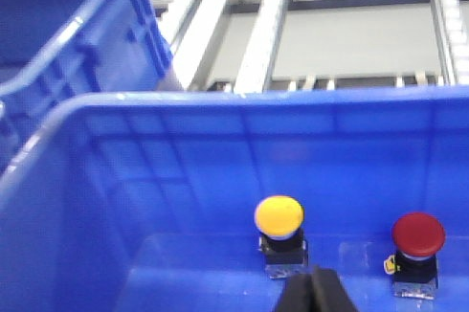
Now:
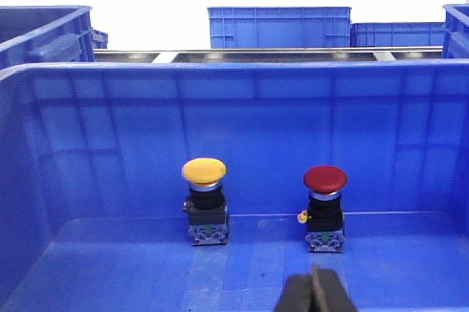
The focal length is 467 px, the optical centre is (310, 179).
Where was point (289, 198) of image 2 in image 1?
[374, 221]
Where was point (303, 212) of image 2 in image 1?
[391, 259]
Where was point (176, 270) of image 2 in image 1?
out of view
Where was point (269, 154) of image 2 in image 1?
[351, 183]
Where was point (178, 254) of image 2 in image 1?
[257, 288]
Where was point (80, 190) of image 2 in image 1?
[153, 212]
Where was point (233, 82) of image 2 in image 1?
[308, 116]
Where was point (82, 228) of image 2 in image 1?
[160, 247]
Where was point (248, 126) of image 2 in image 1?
[326, 158]
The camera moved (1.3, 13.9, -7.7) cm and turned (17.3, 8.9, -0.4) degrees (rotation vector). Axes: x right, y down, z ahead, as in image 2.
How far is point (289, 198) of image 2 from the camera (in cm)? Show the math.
Same point in image 1: (374, 221)
Lens distortion: small
Corrected for the turn = (374, 221) rotated by (-17.3, -8.9, 0.4) degrees = (302, 371)
Shift in y = 371 - 198 = 173 px
Pixels from centre = 371 - 179 = 192 px
Depth = (focal length * move down - pixels from centre * move ahead) / shift = (467 * 13.9 - 192 * (-7.7)) / 173 = (6491.3 - (-1478.4)) / 173 = 7969.7 / 173 = 46.1 cm
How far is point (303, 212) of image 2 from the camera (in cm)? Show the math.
Same point in image 1: (391, 259)
Lens distortion: small
Corrected for the turn = (391, 259) rotated by (-17.3, -8.9, 0.4) degrees = (321, 415)
Shift in y = 415 - 212 = 203 px
Pixels from centre = 415 - 179 = 236 px
Depth = (focal length * move down - pixels from centre * move ahead) / shift = (467 * 13.9 - 236 * (-7.7)) / 203 = (6491.3 - (-1817.2)) / 203 = 8308.5 / 203 = 40.9 cm
